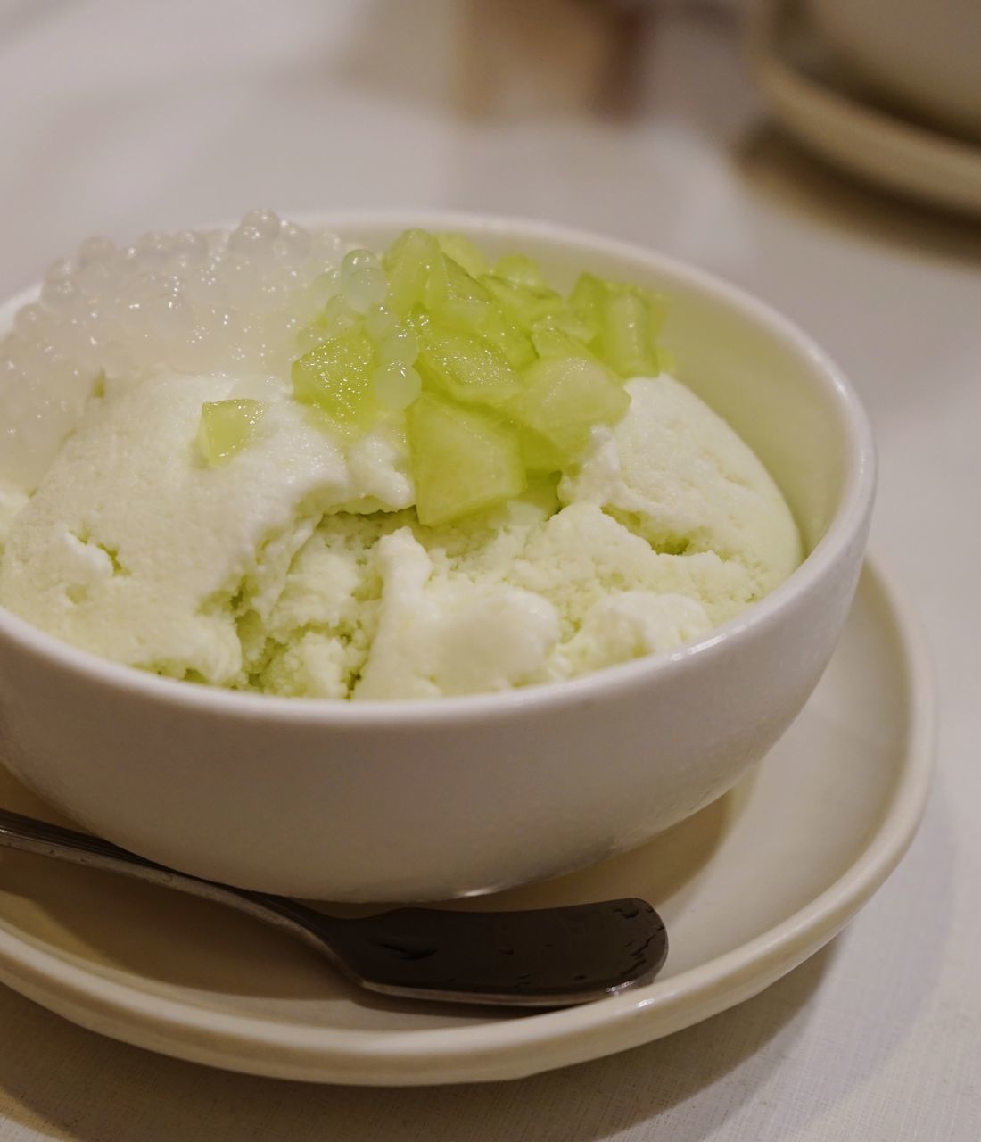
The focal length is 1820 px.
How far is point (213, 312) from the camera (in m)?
0.24
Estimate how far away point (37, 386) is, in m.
0.24
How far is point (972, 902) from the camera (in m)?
0.25
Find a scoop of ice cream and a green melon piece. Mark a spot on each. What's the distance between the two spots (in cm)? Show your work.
Scoop of ice cream: pixel (688, 486), depth ≈ 24.7 cm
Green melon piece: pixel (460, 460), depth ≈ 23.1 cm
Offset across the image ≈ 3.1 cm
Depth offset = 24.7 - 23.1 = 1.6 cm
Total distance = sqrt(offset across the image^2 + depth offset^2) = sqrt(3.1^2 + 1.6^2) = 3.5 cm
